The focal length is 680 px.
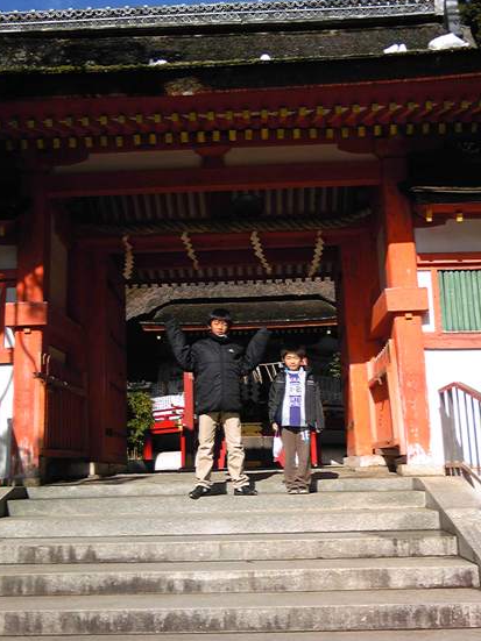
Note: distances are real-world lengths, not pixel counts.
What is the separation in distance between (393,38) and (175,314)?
7.38 metres

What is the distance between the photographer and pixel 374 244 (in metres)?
8.43

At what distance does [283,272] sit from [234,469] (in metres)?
5.32

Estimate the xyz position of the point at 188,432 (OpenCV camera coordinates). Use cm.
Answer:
(-118, 253, 1539)

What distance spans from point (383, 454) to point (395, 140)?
3563 millimetres

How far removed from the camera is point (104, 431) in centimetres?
861

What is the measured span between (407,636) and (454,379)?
3754 mm

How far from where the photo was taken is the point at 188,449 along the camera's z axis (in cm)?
1533

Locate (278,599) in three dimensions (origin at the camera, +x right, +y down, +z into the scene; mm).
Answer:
(220, 1601, 3895)

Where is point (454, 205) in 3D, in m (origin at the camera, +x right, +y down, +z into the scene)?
(2.15, -1.16, 6.88)

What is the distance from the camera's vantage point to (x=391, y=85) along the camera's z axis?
6.38 meters

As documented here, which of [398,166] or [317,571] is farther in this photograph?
[398,166]

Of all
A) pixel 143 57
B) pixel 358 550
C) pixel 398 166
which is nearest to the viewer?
pixel 358 550

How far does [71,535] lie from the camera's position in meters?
5.08

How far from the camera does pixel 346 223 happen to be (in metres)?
8.30

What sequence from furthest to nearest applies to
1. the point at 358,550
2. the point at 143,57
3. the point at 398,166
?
the point at 143,57 > the point at 398,166 > the point at 358,550

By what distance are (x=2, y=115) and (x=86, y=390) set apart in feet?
11.6

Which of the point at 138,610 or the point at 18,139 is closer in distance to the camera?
the point at 138,610

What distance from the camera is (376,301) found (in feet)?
25.2

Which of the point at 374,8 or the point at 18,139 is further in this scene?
the point at 374,8

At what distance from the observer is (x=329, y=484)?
6.06m

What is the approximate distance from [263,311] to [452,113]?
28.6ft

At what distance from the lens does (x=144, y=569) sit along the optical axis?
4270 millimetres
